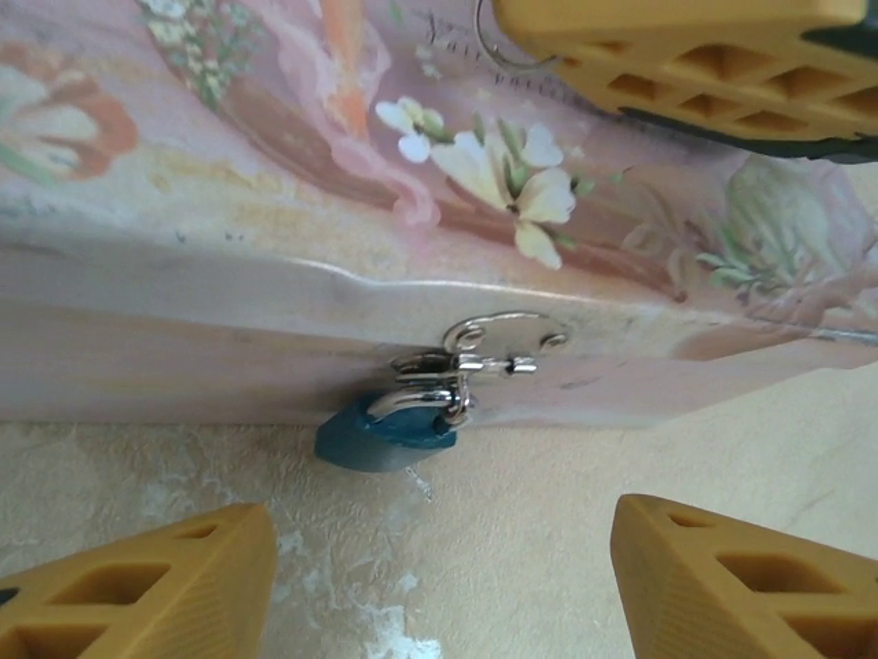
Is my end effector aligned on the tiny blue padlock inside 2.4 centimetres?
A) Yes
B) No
A) Yes

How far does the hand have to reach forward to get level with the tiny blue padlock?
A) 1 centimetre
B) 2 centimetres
B) 2 centimetres

